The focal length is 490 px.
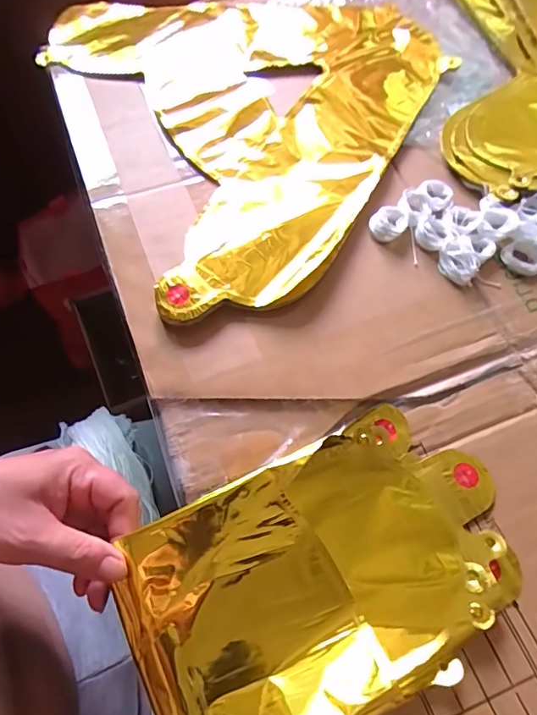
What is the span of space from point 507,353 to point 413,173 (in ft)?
0.575

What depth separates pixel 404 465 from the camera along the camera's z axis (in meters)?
0.308

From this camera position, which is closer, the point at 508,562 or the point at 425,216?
the point at 508,562

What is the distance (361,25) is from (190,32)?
0.593 ft

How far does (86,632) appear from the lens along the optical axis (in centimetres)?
34.9

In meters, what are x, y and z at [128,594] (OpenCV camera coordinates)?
(-0.078, 0.132, 0.266)

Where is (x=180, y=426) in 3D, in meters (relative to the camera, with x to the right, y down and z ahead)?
(-0.058, 0.045, 0.318)

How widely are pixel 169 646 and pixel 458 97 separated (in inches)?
20.73

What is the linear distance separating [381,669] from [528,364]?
0.223 m

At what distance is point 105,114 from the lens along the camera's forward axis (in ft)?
1.499

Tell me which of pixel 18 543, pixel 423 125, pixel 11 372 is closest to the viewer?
pixel 18 543

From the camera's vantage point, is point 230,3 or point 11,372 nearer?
point 230,3

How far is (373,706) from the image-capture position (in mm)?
234

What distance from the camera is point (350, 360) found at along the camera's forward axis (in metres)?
0.339

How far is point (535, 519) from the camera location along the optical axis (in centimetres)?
29.8

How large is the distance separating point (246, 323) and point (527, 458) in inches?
8.06

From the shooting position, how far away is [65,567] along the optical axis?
25.4 centimetres

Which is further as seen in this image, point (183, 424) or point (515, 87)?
point (515, 87)

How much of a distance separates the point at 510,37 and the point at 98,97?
43.6 cm

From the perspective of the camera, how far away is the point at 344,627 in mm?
253

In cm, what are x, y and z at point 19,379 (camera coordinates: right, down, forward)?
(-67.9, 6.1, 130.9)

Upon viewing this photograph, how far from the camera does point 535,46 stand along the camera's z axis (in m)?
0.525

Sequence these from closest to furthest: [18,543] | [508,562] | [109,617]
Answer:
[18,543] < [508,562] < [109,617]
